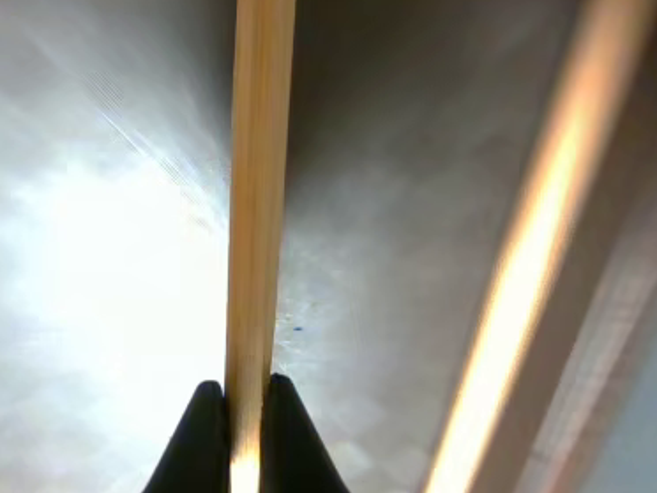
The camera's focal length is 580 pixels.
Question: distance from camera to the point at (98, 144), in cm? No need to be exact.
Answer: 11

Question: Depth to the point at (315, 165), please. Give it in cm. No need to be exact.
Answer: 12

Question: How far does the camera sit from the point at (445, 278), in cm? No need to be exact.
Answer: 14

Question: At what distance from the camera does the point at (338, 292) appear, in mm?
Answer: 137

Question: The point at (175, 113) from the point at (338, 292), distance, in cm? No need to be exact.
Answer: 6

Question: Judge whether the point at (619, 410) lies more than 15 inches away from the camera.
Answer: Nope.

